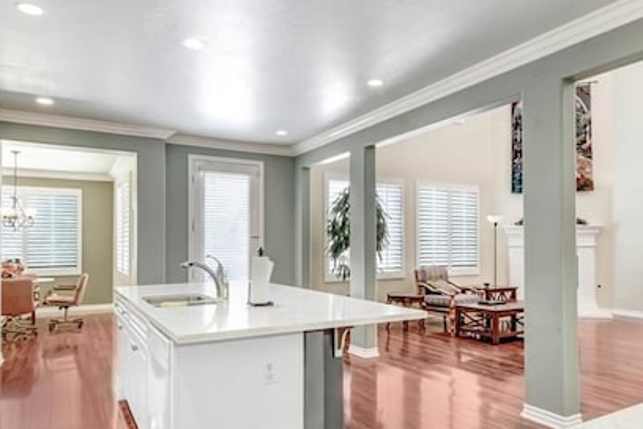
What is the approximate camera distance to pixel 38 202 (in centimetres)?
902

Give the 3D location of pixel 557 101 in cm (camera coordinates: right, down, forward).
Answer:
(158, -75, 321)

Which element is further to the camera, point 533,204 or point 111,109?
point 111,109

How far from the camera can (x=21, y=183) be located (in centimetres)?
892

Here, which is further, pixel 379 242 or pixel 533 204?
pixel 379 242

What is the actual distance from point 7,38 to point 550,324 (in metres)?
4.18

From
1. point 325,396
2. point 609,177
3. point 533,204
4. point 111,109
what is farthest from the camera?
point 609,177

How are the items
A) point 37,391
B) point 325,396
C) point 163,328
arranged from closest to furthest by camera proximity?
point 163,328
point 325,396
point 37,391

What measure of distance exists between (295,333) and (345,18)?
1.97 meters

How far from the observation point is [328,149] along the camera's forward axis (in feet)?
20.7

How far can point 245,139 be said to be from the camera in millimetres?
6587

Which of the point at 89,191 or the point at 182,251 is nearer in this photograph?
the point at 182,251

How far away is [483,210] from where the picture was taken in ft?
29.5

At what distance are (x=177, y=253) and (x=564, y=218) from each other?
4873 millimetres

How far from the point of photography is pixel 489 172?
9.17m

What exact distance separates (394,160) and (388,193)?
57 cm

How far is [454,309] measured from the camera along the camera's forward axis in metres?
6.40

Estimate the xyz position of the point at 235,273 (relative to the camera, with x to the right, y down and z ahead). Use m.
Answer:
(-1.19, 0.84, 6.84)

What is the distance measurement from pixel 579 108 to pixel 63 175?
30.9 feet

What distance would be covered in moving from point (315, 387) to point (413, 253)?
5.99 metres

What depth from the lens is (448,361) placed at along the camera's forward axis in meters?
5.00

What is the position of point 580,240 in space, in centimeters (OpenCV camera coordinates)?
(447, 46, 811)

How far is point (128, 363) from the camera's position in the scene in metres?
3.39
